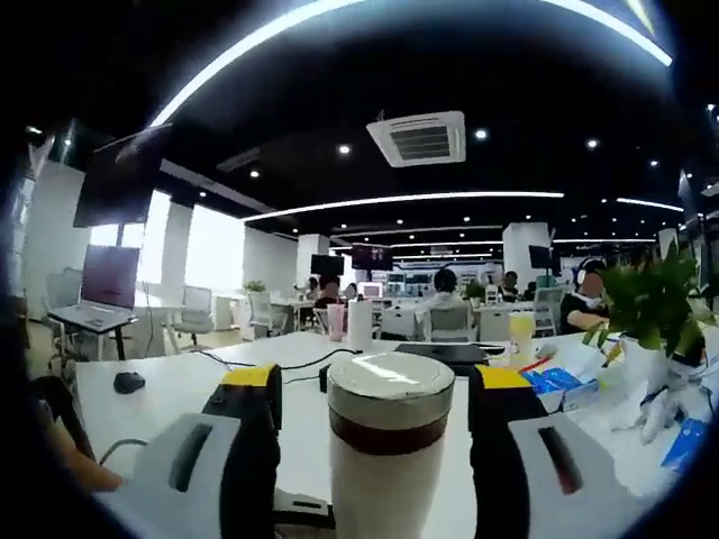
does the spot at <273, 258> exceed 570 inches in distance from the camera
no
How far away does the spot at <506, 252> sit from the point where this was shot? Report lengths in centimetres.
508.8 centimetres, roughly.
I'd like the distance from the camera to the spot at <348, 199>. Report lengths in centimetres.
Close to 443.2 centimetres.
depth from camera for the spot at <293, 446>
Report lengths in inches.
10.7 inches or so.
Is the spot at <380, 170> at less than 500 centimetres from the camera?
yes
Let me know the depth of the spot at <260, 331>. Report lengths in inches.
That's 126.4 inches.
